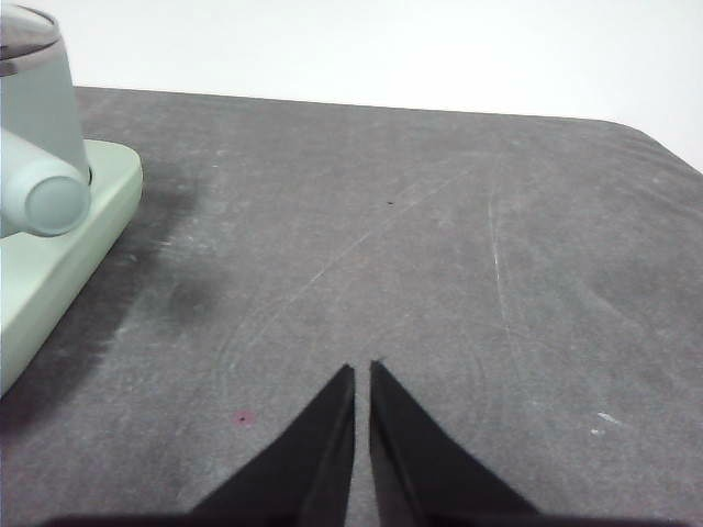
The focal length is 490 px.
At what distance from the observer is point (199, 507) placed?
0.068m

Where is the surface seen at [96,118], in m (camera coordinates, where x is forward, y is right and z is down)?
(0.562, -0.298, -0.163)

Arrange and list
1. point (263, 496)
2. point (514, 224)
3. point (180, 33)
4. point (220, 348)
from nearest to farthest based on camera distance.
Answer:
point (263, 496), point (220, 348), point (514, 224), point (180, 33)

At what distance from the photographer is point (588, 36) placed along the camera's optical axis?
0.650 meters

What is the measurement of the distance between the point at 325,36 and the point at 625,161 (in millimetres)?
403

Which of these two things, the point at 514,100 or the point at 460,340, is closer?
the point at 460,340

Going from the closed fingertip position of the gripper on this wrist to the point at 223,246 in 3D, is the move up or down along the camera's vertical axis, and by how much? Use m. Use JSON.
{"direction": "up", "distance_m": 0.041}

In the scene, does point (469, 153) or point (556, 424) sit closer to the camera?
point (556, 424)

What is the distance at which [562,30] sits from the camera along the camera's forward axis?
2.118 feet

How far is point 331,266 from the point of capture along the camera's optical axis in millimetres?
362

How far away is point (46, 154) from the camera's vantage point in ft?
0.647

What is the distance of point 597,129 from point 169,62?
0.587m

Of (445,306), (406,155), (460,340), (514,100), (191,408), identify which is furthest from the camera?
(514,100)

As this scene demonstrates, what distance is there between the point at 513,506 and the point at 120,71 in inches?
28.91

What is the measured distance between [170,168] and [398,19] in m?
0.358

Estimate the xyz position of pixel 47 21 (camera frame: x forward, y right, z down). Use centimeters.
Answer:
(29.1, -18.4, -14.2)

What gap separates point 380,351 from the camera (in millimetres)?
293

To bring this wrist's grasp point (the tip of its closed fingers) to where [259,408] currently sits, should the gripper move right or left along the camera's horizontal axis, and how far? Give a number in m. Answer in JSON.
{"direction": "left", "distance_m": 0.052}

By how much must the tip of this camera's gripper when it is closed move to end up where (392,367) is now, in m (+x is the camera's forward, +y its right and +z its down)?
(0.161, 0.018, 0.031)

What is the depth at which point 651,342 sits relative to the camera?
1.061 feet

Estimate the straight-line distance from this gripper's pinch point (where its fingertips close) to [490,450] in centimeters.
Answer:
15.1

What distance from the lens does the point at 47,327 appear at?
249mm

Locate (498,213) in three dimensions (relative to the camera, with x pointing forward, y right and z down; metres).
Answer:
(0.454, 0.126, -0.044)

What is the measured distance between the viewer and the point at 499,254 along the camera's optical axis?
39.7 cm

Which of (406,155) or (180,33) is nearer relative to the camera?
(406,155)

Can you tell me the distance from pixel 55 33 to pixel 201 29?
39.3cm

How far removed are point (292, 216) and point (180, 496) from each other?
0.249 m
